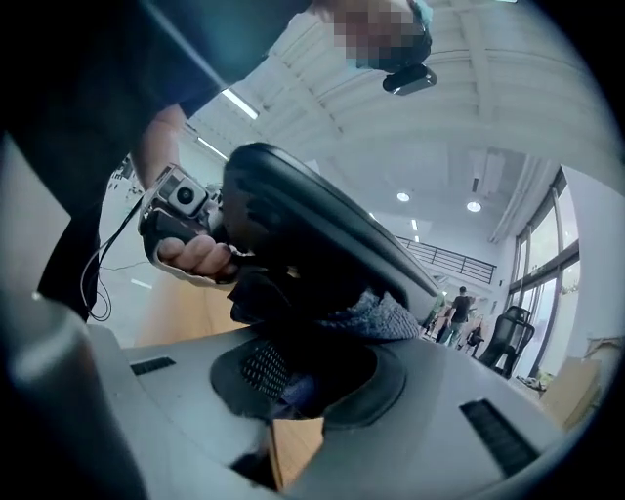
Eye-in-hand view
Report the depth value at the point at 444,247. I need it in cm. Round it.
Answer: 510 centimetres or so.
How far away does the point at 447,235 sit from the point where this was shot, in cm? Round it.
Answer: It's 489 centimetres away.
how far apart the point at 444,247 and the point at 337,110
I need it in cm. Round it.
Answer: Roughly 671 centimetres.
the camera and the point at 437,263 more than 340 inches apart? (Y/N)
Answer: N.
